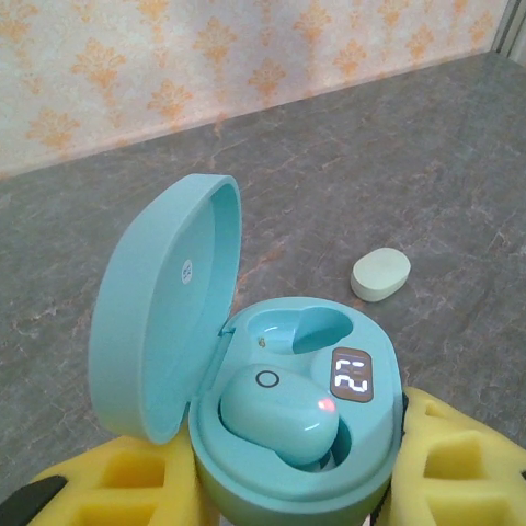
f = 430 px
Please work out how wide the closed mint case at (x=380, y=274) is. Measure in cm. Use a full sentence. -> The breadth of the closed mint case at (x=380, y=274) is about 6.1cm.
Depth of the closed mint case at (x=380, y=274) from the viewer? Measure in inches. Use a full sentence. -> Looking through the camera, the closed mint case at (x=380, y=274) is about 15.5in away.
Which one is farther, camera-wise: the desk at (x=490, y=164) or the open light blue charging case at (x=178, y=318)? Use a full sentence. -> Looking at the desk at (x=490, y=164) and the open light blue charging case at (x=178, y=318), the one further back is the desk.
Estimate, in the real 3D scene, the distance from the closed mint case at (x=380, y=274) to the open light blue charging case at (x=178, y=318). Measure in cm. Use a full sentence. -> Going straight from the closed mint case at (x=380, y=274) to the open light blue charging case at (x=178, y=318) covers 32.4cm.
